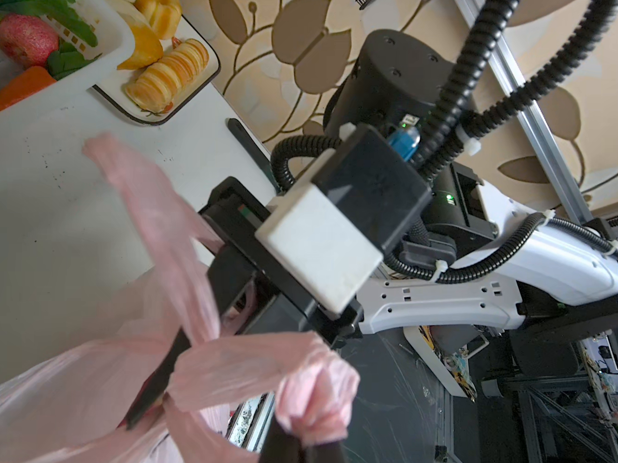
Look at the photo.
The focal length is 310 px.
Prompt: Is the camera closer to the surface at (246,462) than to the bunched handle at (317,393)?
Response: No.

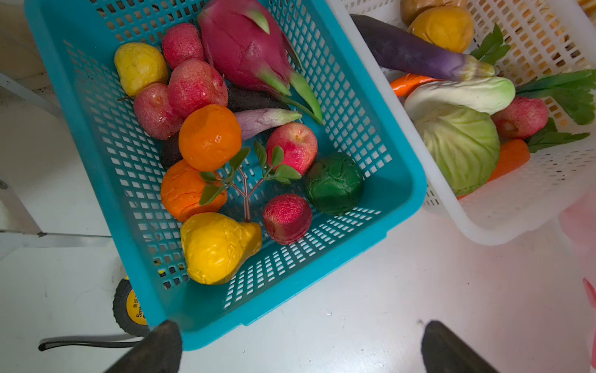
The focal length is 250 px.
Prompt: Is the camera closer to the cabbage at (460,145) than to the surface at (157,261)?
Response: No.

